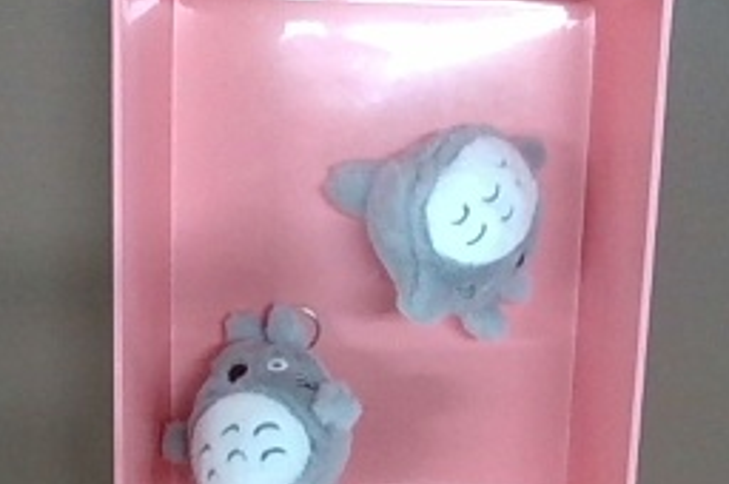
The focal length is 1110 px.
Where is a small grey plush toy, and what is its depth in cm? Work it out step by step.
Location: (445, 206)
Endpoints: (426, 320), (436, 132)
Apparent size = sqrt((436 - 426)^2 + (320 - 132)^2) = 188 px
Physical size: about 9.1 cm
Distance from the camera = focal length * physical size / apparent size = 1110 * 9.1 / 188 = 53.7 cm
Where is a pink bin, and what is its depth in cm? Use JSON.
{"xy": [274, 64], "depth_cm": 57.4}
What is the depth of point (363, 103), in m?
0.578
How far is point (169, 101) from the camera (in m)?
0.577
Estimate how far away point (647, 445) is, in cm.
61.1
